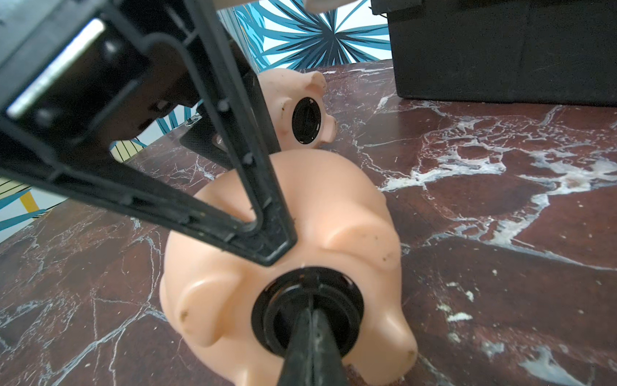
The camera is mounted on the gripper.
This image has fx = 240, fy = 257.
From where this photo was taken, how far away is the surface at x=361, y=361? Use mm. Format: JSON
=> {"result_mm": 109}
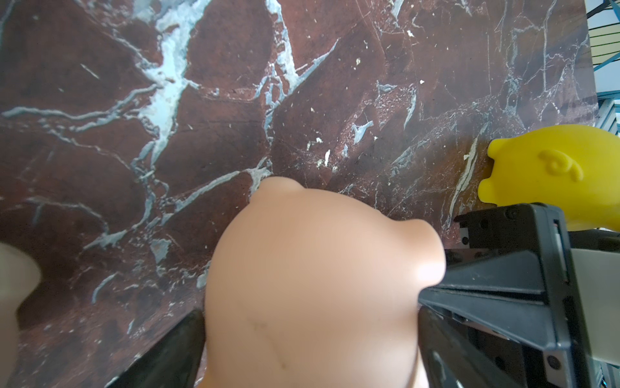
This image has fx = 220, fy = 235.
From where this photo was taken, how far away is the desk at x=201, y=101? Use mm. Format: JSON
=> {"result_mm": 133}
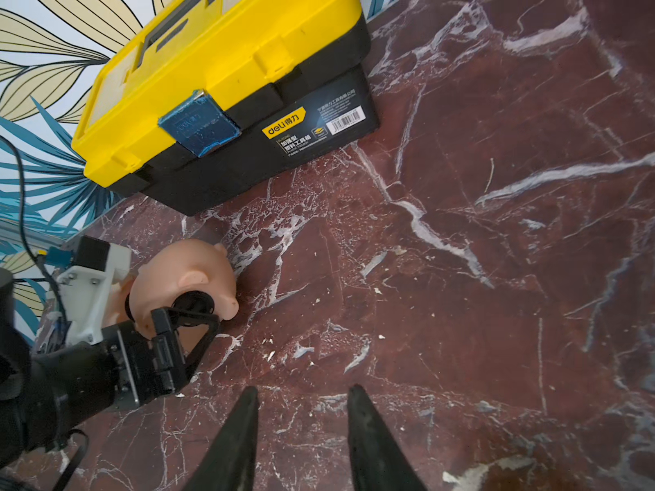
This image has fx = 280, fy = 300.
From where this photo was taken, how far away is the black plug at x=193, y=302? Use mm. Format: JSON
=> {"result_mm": 276}
